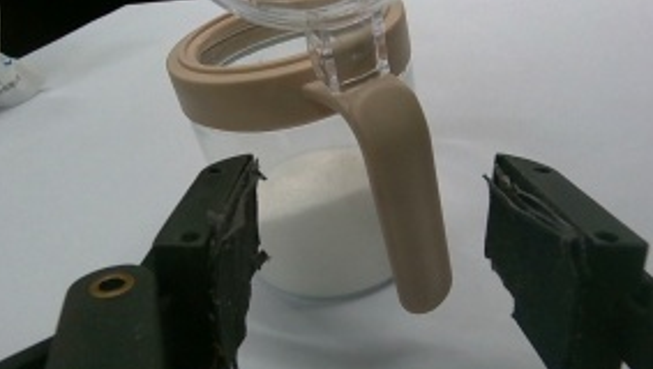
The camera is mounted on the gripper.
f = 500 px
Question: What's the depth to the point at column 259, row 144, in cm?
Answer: Estimated at 14.7 cm.

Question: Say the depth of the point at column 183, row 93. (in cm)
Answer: 15.2 cm from the camera.

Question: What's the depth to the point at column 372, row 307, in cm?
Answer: Around 18.3 cm.

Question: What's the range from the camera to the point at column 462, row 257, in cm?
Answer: The depth is 19.3 cm.

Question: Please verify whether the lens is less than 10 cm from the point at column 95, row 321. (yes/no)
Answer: Yes.

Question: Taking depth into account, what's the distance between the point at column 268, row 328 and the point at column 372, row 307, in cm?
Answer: About 3.9 cm.

